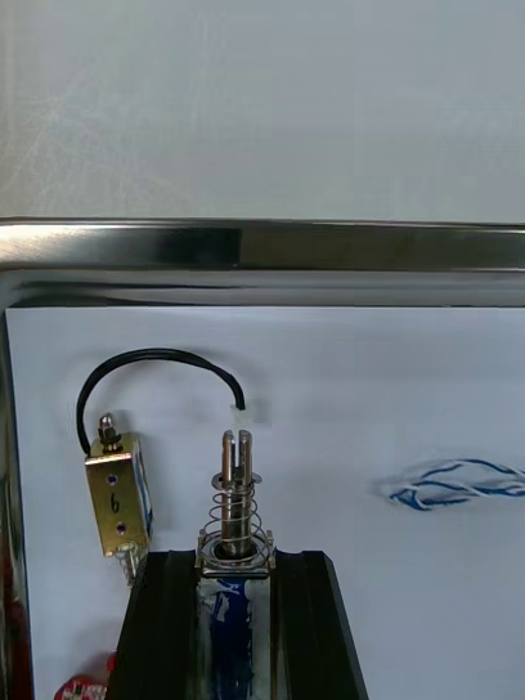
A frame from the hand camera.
Operator: Would point (321,526) be farther from the viewpoint than point (187,72)?
Robot: Yes
Operator: Would point (299,292) be farther from the viewpoint than point (358,574)?
Robot: No
Operator: From this vantage point, how far off is point (420,422), in inches?
Robot: 6.5 inches
Operator: If I'm looking through this camera, how far away is point (503,8), in inches?
Robot: 5.8 inches
